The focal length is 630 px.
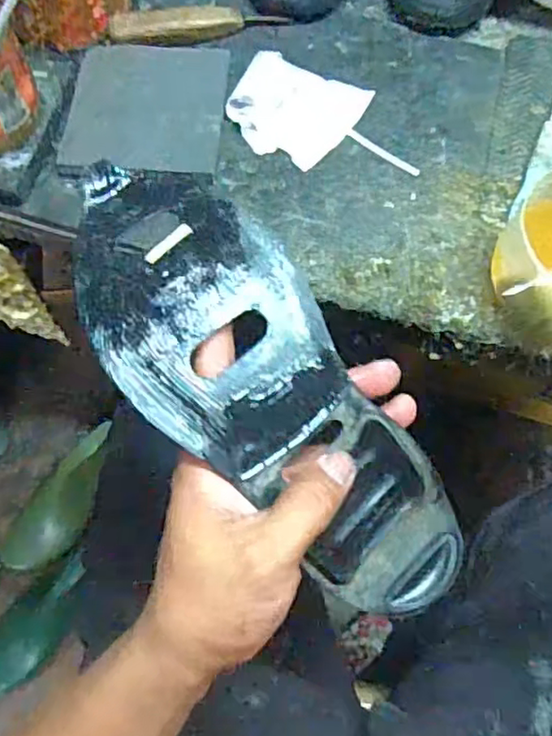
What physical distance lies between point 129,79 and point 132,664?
0.415 meters

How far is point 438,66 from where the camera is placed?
0.513 metres

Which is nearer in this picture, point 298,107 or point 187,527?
point 187,527

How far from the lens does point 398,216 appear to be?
1.559 ft

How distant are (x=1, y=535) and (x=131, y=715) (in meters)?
0.810

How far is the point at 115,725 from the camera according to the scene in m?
0.268

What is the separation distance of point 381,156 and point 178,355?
0.296m

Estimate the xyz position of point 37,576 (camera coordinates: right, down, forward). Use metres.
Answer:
(-0.382, 0.335, 1.009)

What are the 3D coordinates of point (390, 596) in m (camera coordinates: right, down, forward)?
(0.059, 0.119, 0.325)

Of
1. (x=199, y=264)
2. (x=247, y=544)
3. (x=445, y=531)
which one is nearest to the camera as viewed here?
(x=247, y=544)

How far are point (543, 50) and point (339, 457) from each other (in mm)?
410

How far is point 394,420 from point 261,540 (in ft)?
0.306

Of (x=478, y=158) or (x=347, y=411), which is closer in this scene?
(x=347, y=411)

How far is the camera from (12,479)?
0.994 meters

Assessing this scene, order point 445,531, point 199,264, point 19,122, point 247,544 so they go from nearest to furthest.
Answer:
point 247,544 < point 199,264 < point 445,531 < point 19,122

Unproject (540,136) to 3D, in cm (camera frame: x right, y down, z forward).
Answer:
(19.9, -17.4, 47.9)

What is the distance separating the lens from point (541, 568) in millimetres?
504

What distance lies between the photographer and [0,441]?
98.8cm

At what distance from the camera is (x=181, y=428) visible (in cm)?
26.4

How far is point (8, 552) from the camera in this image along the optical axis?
989 mm

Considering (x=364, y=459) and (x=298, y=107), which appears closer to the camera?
(x=364, y=459)

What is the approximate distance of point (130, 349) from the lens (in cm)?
27.1

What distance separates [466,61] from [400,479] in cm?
37.4
